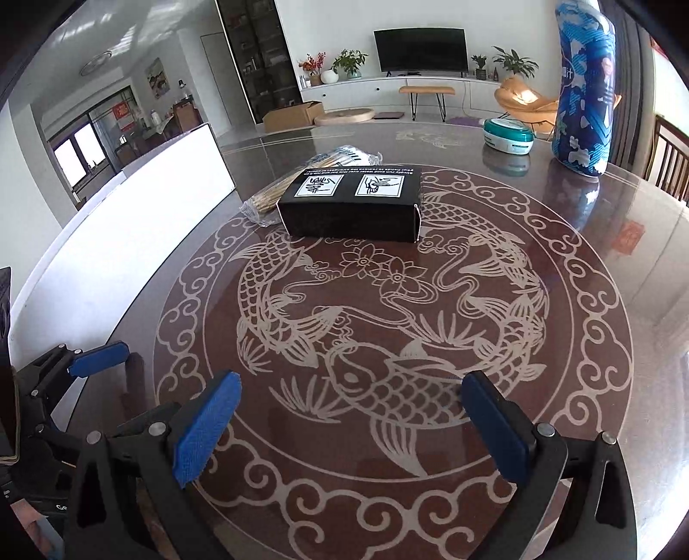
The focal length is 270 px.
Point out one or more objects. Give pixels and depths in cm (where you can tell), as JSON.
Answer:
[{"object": "blue bottle", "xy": [584, 86]}, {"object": "black box", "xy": [351, 203], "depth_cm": 16.9}]

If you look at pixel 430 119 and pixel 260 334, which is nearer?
pixel 260 334

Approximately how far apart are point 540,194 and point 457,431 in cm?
23.6

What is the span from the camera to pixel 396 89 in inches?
78.82

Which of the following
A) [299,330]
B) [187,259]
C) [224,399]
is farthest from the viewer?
[187,259]

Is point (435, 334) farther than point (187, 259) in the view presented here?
No

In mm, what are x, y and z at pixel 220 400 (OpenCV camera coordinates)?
(-51, 42, 91)

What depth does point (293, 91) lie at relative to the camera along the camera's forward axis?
241.0 cm

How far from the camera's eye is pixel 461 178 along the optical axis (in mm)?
232

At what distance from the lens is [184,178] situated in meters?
0.238

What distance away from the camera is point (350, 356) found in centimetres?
13.7

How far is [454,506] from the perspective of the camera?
0.261 ft

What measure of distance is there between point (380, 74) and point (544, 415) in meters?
3.091

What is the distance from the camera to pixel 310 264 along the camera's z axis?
0.611 feet

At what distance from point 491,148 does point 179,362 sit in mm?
410

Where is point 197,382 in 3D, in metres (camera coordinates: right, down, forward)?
(-0.095, 0.054, 0.140)

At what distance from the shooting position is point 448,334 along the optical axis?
0.133 metres

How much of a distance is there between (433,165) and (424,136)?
10.9 cm
